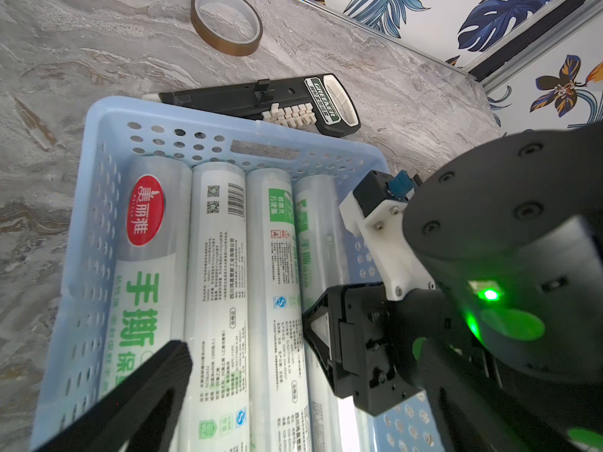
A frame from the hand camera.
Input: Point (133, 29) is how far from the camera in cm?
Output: 27.9 centimetres, roughly.
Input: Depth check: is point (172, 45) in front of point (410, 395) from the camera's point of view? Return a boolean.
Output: false
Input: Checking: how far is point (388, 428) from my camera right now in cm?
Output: The camera is 23.7 centimetres from point (388, 428).
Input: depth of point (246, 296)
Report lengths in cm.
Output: Around 21.8 centimetres.
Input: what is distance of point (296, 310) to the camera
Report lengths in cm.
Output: Point (296, 310) sits about 23.5 centimetres away.
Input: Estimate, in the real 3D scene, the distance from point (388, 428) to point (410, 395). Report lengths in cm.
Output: Best guess: 9.6 centimetres.
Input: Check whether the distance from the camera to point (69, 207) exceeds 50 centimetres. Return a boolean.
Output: false
